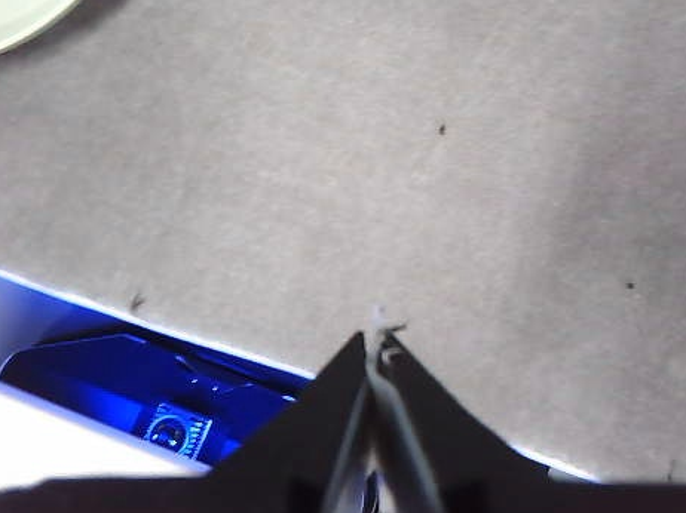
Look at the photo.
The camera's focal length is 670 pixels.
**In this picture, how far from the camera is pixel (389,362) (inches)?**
4.5 in

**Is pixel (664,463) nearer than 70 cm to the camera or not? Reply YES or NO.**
YES

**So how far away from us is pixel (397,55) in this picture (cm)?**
32.7 cm

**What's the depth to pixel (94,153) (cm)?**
32.5 cm

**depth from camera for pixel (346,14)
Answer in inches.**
13.0 in

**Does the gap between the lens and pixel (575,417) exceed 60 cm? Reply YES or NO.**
NO

